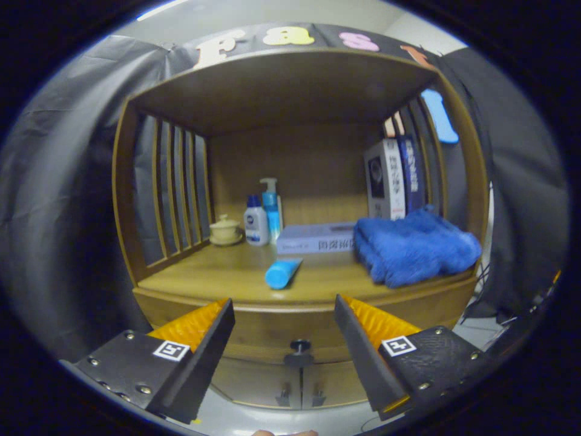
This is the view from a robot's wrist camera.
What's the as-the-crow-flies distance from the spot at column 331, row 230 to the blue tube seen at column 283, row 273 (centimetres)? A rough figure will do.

~23cm

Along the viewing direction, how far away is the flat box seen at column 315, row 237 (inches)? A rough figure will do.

It's 15in away.

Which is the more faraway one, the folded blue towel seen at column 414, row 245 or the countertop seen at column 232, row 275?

I'd go with the countertop.

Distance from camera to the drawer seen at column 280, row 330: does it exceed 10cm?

Yes

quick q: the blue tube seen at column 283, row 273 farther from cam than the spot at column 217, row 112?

No

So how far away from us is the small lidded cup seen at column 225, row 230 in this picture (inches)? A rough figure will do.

I'd estimate 18in.

